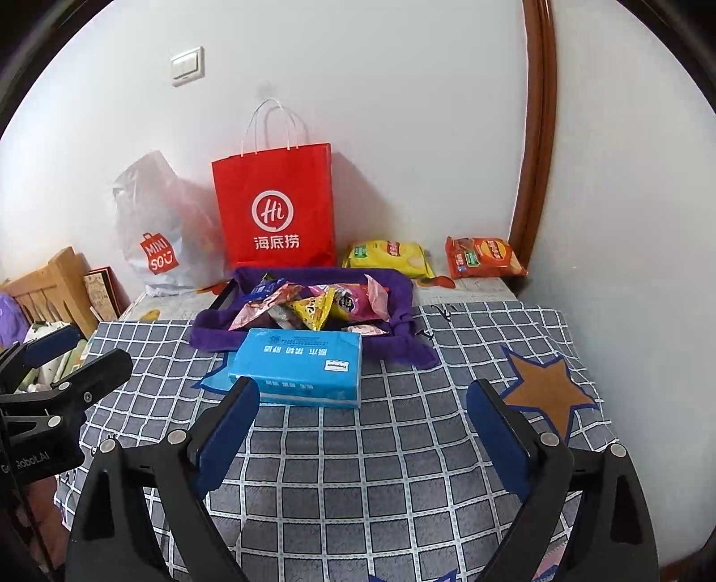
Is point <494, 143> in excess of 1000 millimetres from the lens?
no
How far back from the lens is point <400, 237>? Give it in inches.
25.6 inches
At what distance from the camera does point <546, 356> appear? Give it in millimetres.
376 millimetres
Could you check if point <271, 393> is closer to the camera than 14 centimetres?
no
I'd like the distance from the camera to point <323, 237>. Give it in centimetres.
51.8 centimetres
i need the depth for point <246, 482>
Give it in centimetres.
22.4 centimetres
